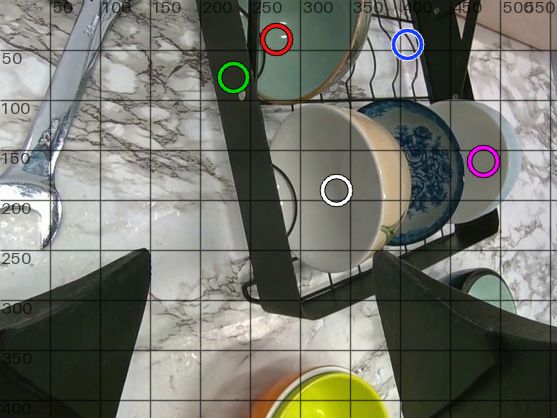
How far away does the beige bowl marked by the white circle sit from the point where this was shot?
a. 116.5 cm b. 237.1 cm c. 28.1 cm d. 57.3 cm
c. 28.1 cm
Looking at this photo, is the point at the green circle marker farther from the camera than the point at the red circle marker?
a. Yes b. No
b. No
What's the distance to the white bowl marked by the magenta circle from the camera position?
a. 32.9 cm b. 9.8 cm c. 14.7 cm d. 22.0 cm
a. 32.9 cm
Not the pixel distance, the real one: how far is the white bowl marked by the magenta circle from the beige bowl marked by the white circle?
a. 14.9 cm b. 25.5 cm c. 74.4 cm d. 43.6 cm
a. 14.9 cm
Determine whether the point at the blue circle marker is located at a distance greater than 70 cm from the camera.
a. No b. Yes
a. No
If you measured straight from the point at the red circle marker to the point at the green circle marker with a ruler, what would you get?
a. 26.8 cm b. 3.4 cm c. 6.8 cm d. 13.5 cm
c. 6.8 cm
